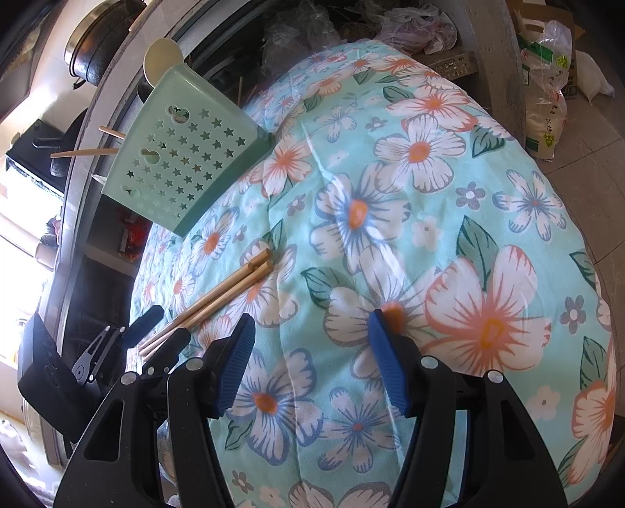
depth at the point at (255, 138)	0.216 meters
the point at (291, 151) or the point at (418, 288) farther away	The point at (291, 151)
the point at (465, 185) camera depth	0.106 meters
which farther the point at (423, 291) or the point at (369, 153)	The point at (369, 153)
the point at (324, 179) depth	0.164 meters
